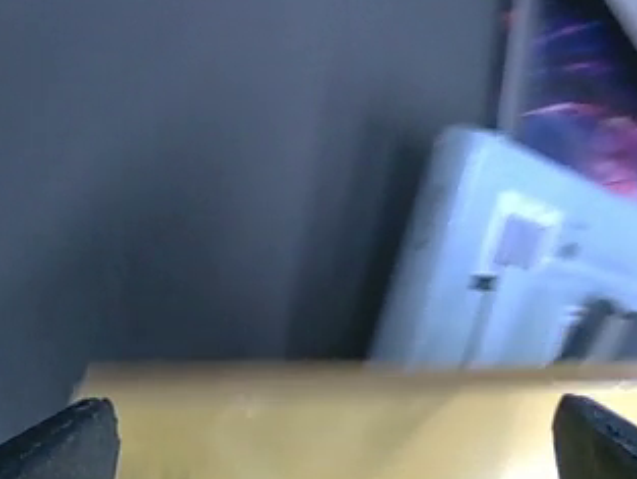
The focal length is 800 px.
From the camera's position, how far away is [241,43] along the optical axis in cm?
24.8

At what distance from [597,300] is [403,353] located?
94mm

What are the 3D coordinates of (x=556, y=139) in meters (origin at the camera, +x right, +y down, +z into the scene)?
(0.097, -0.040, 0.326)

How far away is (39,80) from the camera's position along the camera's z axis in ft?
0.688

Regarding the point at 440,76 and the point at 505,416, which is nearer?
the point at 505,416

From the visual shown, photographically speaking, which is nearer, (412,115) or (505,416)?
(505,416)

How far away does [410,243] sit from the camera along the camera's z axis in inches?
9.92

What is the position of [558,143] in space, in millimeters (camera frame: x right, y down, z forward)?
(98, -39, 327)

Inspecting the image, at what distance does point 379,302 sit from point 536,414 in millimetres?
138

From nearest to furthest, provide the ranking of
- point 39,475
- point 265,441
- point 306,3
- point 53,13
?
point 39,475 < point 265,441 < point 53,13 < point 306,3

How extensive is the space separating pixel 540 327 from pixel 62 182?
0.167m

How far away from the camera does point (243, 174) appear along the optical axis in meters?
0.251

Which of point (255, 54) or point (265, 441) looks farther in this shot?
point (255, 54)

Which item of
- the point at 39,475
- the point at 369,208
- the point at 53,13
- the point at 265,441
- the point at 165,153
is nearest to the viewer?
the point at 39,475

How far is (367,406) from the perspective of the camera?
0.498 feet

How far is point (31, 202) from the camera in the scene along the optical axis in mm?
210

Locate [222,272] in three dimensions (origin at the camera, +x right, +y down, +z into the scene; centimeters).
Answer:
(-3.0, 1.0, 24.9)

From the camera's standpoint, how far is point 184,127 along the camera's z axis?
0.237m

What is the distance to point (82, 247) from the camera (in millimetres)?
219

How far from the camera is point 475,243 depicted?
251mm

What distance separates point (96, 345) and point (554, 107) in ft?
0.673

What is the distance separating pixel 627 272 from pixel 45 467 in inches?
10.03

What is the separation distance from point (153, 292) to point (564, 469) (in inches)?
5.34
